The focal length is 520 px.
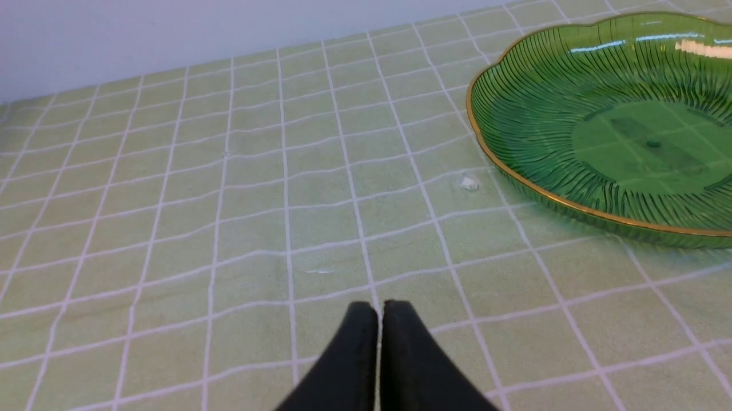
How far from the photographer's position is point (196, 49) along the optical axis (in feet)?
1.699

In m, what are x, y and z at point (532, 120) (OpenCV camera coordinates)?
(0.116, -0.065, 0.368)

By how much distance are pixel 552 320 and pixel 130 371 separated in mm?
217

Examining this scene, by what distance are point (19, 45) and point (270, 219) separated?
341mm

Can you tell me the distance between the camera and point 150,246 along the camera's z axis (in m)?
0.336

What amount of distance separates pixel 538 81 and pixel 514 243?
14.4cm

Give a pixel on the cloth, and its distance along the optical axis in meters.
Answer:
(251, 200), 0.361 meters

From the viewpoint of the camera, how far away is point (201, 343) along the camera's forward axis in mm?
275

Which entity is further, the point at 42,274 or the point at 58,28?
the point at 58,28

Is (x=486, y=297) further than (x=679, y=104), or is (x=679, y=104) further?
(x=679, y=104)

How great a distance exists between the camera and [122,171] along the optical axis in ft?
1.323

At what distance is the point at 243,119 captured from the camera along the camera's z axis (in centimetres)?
44.1

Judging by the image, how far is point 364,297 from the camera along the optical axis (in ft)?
0.937

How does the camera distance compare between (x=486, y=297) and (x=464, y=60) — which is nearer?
(x=486, y=297)

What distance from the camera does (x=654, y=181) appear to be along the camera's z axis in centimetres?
31.5

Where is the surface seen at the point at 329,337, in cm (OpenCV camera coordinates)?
(-2.0, 6.5, 26.9)

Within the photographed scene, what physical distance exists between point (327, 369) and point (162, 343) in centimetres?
22.3

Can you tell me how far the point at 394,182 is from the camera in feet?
1.169
